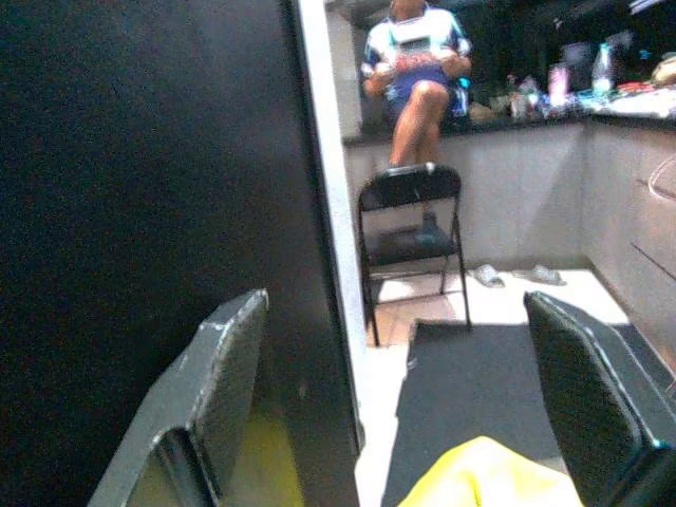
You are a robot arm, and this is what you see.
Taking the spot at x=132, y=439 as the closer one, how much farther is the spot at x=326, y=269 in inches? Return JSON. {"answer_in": 37.8}
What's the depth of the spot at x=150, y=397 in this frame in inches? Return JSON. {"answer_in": 3.0}
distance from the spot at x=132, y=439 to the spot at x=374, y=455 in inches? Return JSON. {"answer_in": 48.1}
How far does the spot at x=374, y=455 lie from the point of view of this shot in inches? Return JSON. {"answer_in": 46.0}
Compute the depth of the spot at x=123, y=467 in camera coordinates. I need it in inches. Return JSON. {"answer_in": 2.6}
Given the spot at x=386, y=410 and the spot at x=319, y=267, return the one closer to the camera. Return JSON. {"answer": "spot at x=319, y=267"}
